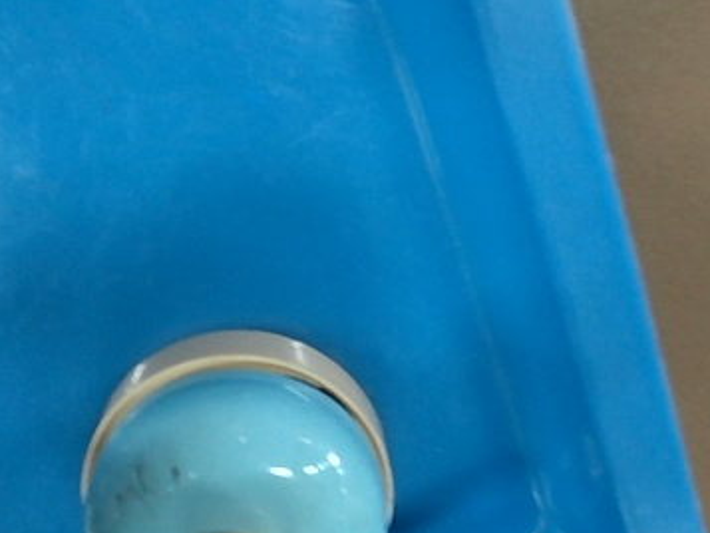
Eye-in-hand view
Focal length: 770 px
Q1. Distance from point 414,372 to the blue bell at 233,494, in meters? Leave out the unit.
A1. 0.051

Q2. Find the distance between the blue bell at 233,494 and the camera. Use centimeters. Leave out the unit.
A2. 13.0

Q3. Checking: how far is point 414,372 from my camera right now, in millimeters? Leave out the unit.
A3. 165

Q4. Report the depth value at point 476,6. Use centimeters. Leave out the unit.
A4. 12.0

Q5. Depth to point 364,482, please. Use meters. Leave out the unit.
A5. 0.140

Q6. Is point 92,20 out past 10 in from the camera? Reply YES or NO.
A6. NO

